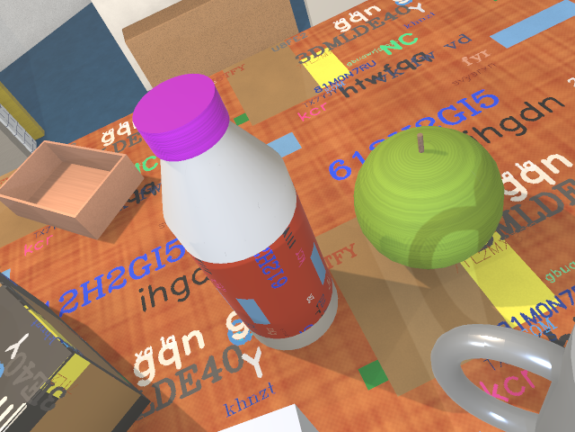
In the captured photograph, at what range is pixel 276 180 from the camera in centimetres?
18.0

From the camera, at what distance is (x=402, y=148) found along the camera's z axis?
22.5 cm

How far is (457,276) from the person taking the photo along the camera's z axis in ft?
0.821

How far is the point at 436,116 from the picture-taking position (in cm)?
32.7

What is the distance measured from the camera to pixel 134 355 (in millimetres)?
277

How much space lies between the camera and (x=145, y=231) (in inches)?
13.30

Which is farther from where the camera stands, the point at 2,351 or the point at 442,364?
the point at 2,351

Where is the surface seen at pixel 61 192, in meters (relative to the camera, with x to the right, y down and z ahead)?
(-0.185, -0.020, 0.390)

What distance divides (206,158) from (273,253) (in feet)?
0.162

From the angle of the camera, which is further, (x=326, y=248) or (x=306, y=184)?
(x=306, y=184)

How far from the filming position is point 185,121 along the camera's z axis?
150 mm

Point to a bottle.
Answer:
[237,213]

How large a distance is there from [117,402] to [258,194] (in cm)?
13.9

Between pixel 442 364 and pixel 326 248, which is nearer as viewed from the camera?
pixel 442 364

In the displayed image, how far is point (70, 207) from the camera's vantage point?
0.374 metres

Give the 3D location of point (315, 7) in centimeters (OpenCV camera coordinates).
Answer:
(10.2, -74.8, 170.8)

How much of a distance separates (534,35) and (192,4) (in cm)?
161.4

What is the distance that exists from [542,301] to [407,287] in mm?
64
